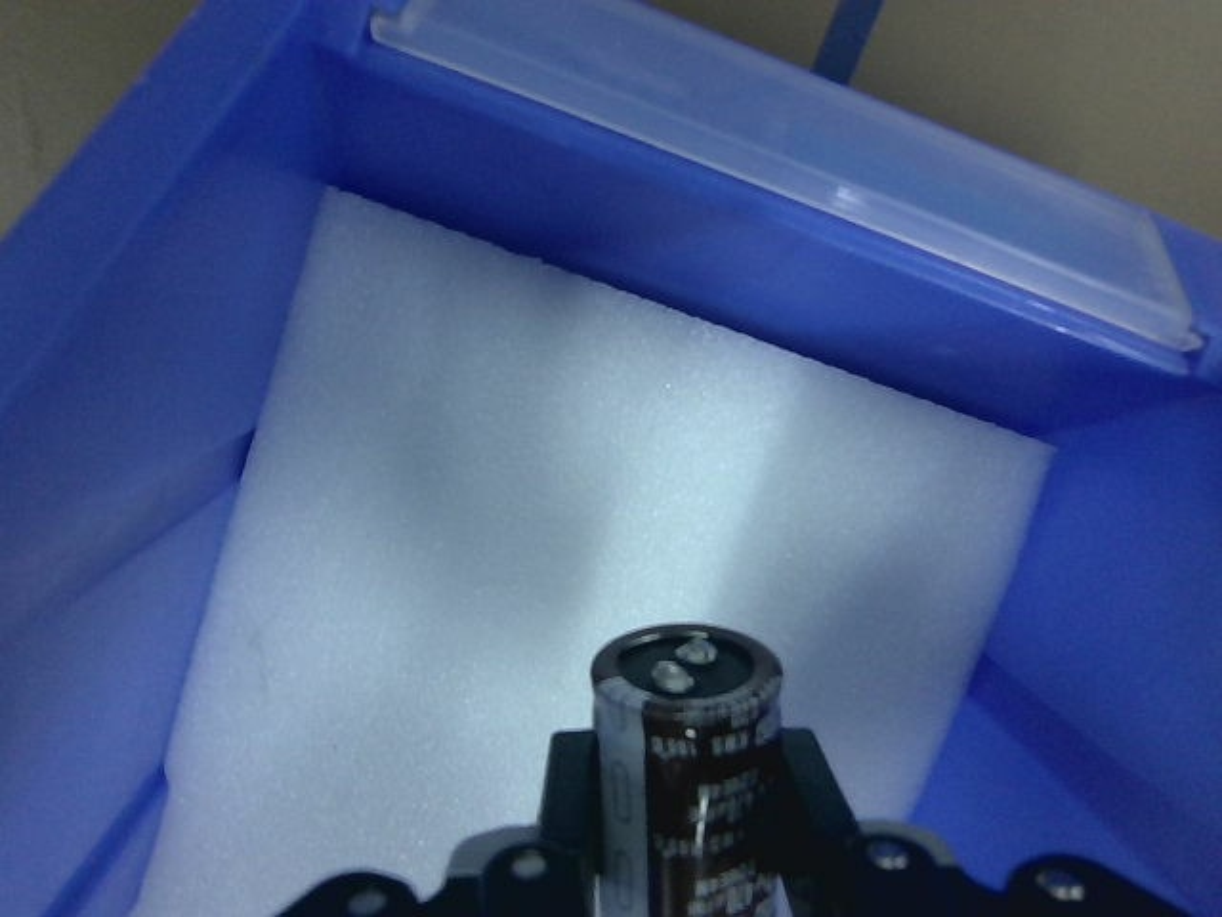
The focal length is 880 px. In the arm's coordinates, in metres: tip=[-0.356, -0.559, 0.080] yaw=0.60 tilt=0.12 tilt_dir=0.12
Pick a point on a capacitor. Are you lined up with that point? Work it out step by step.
Capacitor: at (684, 692)
Going straight down, the gripper lands at: (637, 657)
Error right in the image ≈ -0.005 m (measured parallel to the ground, though from here the point appears right of the landing spot)
Error up in the image ≈ 0.030 m (measured parallel to the ground, though from here the point appears below the landing spot)
Image right, in the arm's axes = (cos(yaw), sin(yaw)) = (cos(0.60), sin(0.60)) = (0.825, 0.565)
Image up, in the arm's axes = (-sin(yaw), cos(yaw)) = (-0.565, 0.825)
Move = error right × image right + error up × image up = -0.005 × (0.825, 0.565) + 0.030 × (-0.565, 0.825) = (-0.021, 0.022) m
New position = tip + move = (-0.356, -0.559) + (-0.021, 0.022) = (-0.377, -0.537) m
Length of the move = √((-0.021)² + 0.022²) = 0.030 m
Lined up (within 0.02 m)? 0.030 ≥ 0.02, so no
